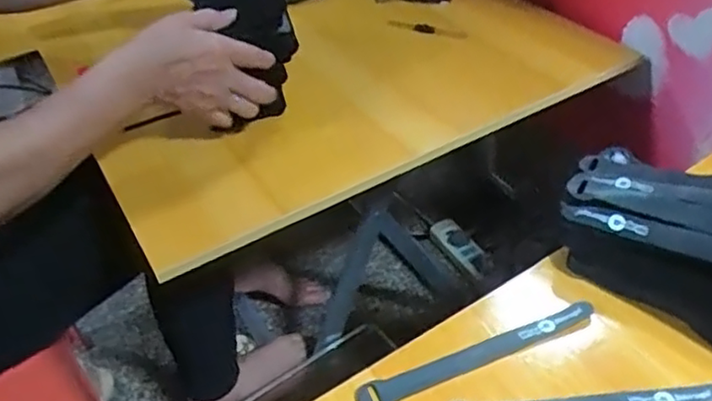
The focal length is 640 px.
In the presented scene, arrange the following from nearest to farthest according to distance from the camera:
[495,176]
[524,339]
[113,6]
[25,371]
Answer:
[524,339]
[25,371]
[113,6]
[495,176]

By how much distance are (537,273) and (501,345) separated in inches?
3.26

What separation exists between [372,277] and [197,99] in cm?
68.5

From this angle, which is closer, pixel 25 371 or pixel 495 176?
pixel 25 371

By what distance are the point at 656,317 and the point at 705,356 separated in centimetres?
4.5

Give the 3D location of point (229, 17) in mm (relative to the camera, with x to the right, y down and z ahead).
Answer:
(-140, -202, 719)

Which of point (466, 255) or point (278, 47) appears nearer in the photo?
point (278, 47)

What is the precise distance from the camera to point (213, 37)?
0.677 meters

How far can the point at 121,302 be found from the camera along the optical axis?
1.333 meters

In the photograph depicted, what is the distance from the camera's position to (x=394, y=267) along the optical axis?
1.285 m

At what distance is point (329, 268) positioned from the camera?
1.253 metres

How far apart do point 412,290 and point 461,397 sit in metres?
0.767

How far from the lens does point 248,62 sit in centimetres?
67.3

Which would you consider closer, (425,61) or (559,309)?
(559,309)

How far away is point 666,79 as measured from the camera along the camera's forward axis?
797 millimetres

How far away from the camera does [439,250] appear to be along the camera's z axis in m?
1.290

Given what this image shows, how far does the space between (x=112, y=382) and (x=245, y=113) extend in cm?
74.3

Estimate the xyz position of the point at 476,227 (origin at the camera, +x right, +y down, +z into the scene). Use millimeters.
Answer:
(239, 54, 1271)

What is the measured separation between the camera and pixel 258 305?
1224mm

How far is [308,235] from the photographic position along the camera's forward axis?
39.53 inches

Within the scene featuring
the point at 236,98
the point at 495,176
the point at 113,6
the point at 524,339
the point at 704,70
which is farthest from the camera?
the point at 495,176

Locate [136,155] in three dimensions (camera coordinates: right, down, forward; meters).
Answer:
(-0.251, -0.051, 0.749)

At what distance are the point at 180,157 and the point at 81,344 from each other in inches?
30.82
